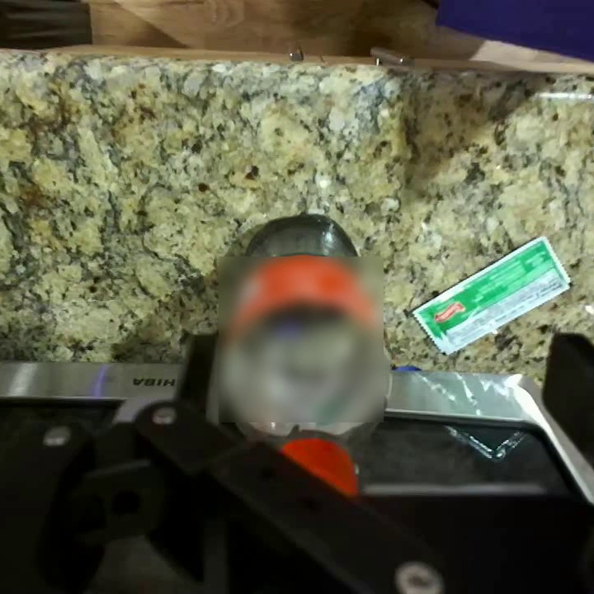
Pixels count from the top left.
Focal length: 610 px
approx. length of the green-and-white packet	9.6 cm
